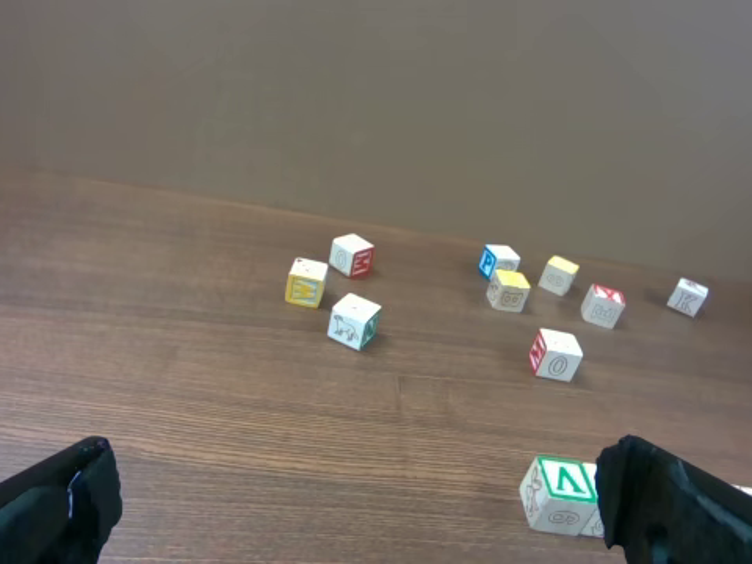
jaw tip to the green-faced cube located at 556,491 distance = 9.0 in
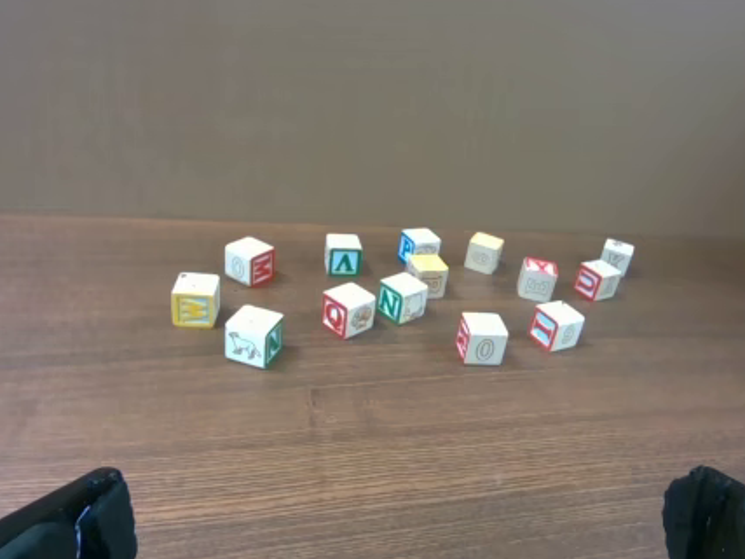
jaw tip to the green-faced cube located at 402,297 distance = 14.3 in
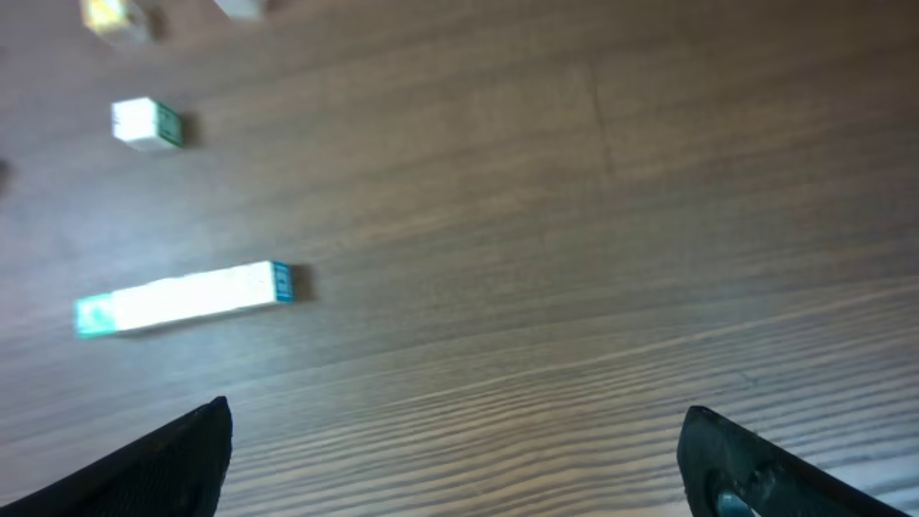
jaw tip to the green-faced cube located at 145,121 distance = 14.7 in
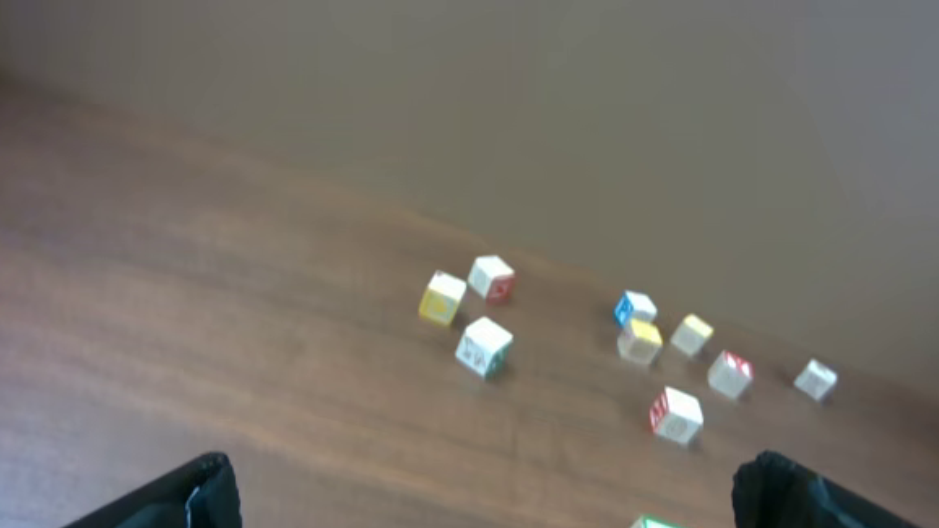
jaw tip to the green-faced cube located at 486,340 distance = 12.4 in
